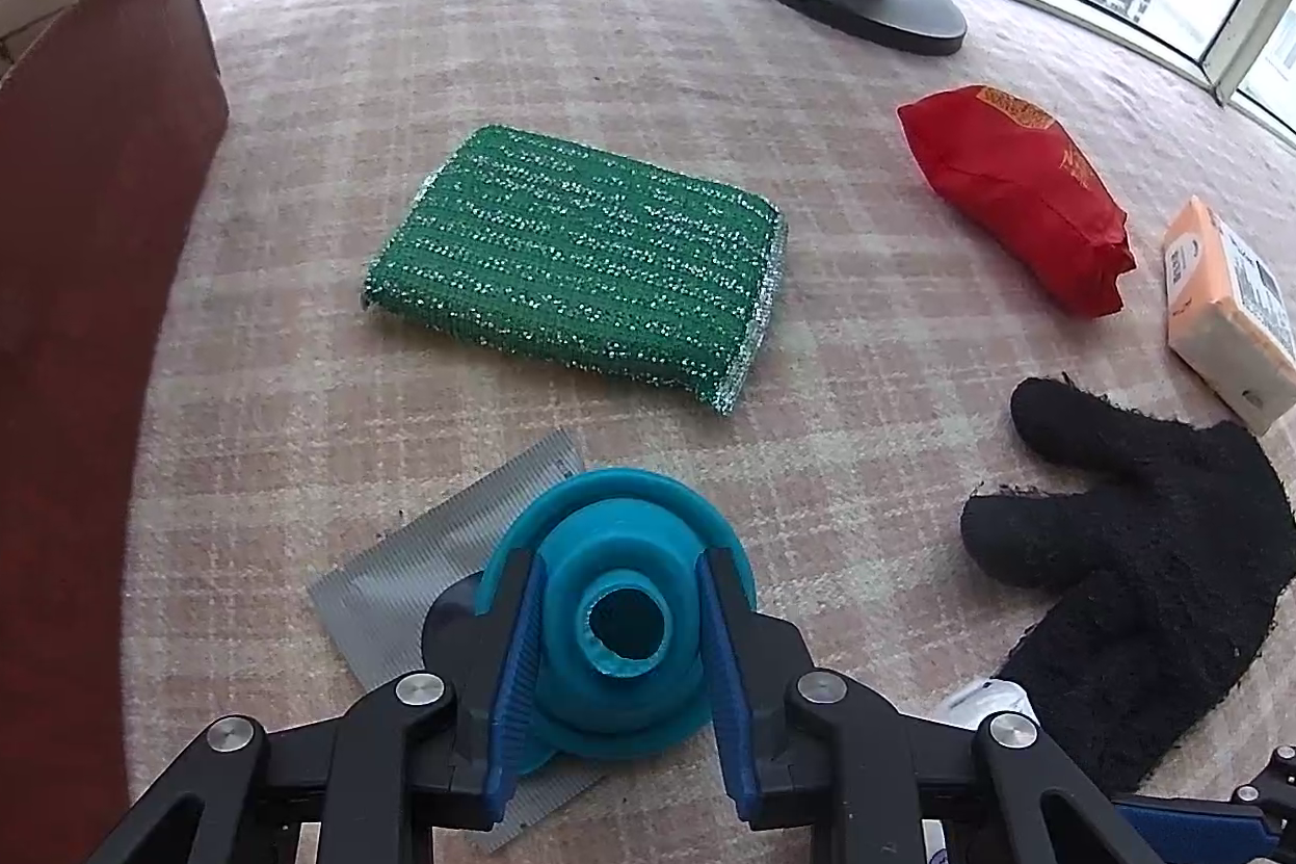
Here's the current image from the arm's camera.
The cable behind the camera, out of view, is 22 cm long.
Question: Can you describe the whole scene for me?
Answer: A gripper with blue pads is positioned around a teal funnel on a pinkish checked cloth, with a grey packet lying underneath. Around it are a green scrubbing sponge, a red packet, an orange and white box and a black glove. A dark red panel stands on the left, and part of a window shows at the top right.

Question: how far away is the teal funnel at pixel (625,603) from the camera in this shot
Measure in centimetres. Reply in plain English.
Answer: Relative to the camera, the teal funnel at pixel (625,603) sits at a depth of 11.7 cm.

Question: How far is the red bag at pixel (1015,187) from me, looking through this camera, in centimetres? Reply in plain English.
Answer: From where the picture was taken, the red bag at pixel (1015,187) is about 20.8 cm away.

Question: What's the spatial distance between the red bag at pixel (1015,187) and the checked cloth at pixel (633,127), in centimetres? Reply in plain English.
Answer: The estimated distance from the checked cloth at pixel (633,127) to the red bag at pixel (1015,187) is 15.6 cm.

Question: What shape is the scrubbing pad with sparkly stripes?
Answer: It is roughly rectangular, like a flat cushion.

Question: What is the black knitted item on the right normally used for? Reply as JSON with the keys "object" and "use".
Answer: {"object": "glove", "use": "covering and protecting a hand"}

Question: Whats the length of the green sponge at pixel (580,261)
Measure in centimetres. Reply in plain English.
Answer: In the real world, the longest dimension of the green sponge at pixel (580,261) is about 11.3 cm.

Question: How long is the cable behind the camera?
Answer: The cable behind the camera is 22 cm long.

